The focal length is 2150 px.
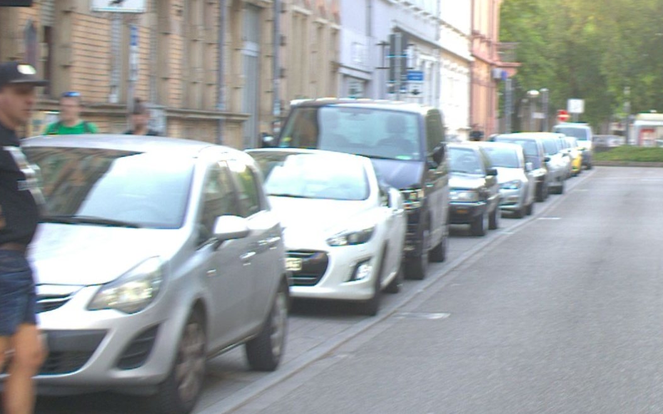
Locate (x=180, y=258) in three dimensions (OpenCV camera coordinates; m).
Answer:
(-0.81, 0.27, 11.48)

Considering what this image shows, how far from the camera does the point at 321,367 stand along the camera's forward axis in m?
14.6

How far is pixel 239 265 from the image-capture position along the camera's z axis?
39.8 feet

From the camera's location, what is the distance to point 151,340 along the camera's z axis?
11.0 m

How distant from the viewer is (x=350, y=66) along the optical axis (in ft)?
159

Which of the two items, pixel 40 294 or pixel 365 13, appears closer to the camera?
pixel 40 294

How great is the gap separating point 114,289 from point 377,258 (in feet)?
24.3

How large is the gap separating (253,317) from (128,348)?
1636 millimetres

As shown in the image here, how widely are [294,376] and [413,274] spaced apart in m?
6.52

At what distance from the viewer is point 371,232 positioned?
1849 centimetres

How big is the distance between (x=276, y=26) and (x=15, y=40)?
644 inches

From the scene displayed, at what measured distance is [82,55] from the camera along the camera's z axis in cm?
2693

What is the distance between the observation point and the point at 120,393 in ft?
36.0

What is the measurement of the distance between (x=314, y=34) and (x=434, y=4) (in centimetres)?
2202

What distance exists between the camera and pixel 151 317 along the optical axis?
436 inches

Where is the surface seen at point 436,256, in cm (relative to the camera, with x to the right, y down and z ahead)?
(113, 53, 2300)

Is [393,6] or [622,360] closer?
[622,360]

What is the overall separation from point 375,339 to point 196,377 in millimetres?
5705

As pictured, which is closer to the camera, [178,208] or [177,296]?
[177,296]

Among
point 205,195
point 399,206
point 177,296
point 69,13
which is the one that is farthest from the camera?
point 69,13

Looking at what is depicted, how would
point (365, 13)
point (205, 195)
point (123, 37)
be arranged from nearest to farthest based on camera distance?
1. point (205, 195)
2. point (123, 37)
3. point (365, 13)

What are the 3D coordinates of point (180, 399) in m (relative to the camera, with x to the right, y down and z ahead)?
(-0.79, 1.00, 11.33)

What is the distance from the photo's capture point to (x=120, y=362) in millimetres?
10947
